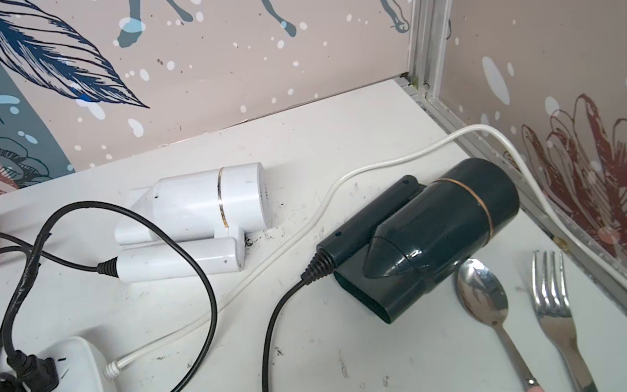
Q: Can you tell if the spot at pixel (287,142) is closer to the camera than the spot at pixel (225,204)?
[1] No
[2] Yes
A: 1
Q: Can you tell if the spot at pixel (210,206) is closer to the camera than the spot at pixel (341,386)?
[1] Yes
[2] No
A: 2
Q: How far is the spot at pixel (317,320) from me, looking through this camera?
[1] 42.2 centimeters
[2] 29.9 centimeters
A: 2
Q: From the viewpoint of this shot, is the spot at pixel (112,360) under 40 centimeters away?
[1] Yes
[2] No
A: 1
